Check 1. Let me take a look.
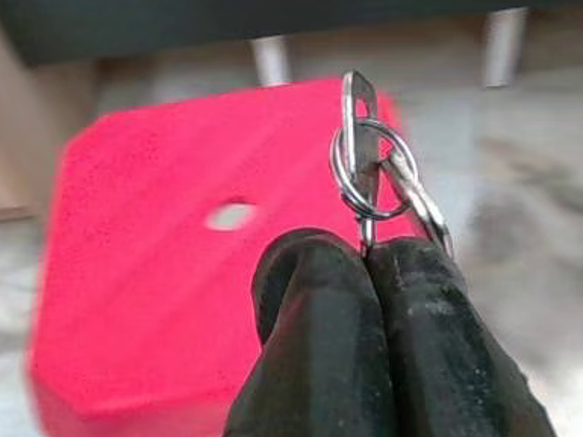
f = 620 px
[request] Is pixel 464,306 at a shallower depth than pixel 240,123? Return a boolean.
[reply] True
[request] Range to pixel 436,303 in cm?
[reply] About 6.7 centimetres
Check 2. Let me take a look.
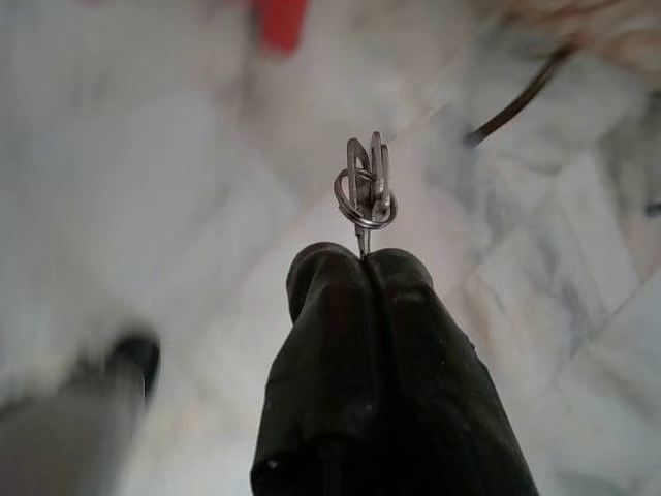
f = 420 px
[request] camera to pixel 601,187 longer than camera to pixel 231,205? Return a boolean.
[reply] True
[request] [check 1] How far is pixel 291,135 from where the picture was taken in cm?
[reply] About 44.3 centimetres
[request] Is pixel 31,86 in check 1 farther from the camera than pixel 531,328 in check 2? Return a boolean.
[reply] True
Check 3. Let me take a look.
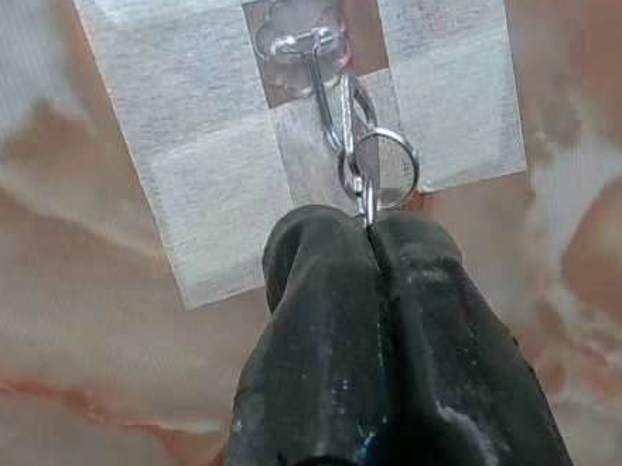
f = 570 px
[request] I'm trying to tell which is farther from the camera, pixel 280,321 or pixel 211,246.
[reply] Pixel 211,246
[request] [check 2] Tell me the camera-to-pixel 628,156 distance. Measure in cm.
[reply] About 86.5 centimetres
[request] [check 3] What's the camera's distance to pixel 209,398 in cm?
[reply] About 15.5 centimetres
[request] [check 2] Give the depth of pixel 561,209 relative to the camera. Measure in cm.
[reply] About 81.5 centimetres
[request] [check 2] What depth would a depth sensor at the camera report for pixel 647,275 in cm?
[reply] About 87.2 centimetres
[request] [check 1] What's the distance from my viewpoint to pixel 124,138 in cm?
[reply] About 46.9 centimetres
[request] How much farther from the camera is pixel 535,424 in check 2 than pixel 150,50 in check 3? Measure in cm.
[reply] 67.4 centimetres
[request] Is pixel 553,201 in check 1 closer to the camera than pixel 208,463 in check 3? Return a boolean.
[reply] False
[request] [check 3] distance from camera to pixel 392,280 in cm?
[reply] About 7.4 centimetres
